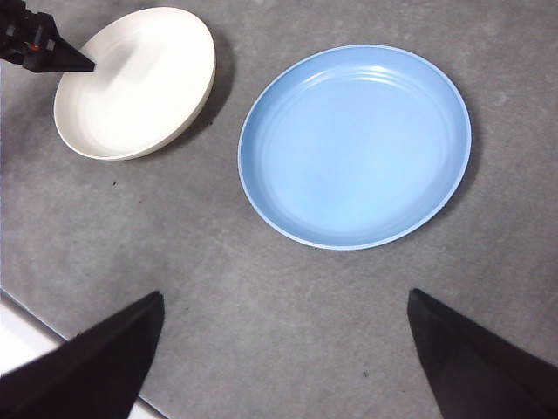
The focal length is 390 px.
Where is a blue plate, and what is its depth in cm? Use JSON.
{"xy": [357, 144], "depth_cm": 36.1}
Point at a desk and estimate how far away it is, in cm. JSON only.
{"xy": [262, 298], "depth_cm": 33.9}
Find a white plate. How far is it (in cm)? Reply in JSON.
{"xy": [140, 83], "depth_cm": 45.9}
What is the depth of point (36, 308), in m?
0.394
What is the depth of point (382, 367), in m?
0.296
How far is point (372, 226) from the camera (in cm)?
32.8
